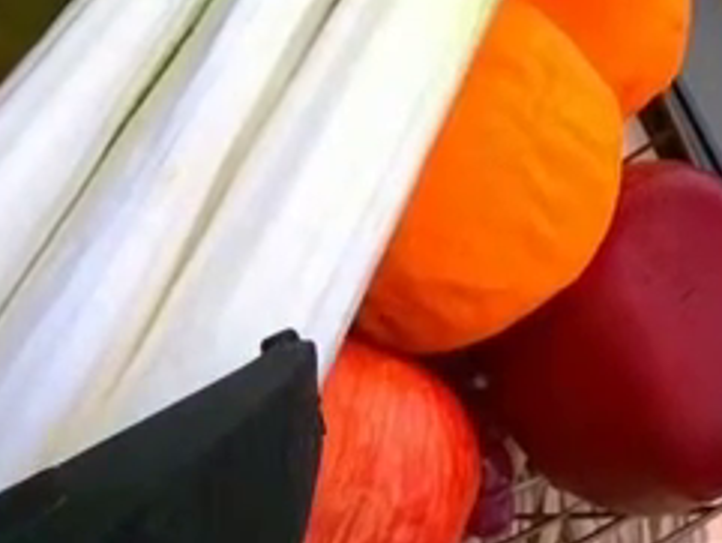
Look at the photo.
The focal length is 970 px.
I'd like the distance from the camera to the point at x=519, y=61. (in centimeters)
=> About 17.5cm.
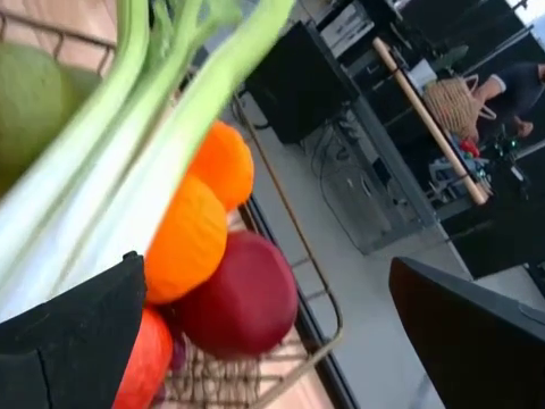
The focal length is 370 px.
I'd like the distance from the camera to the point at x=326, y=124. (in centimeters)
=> About 284.1cm.
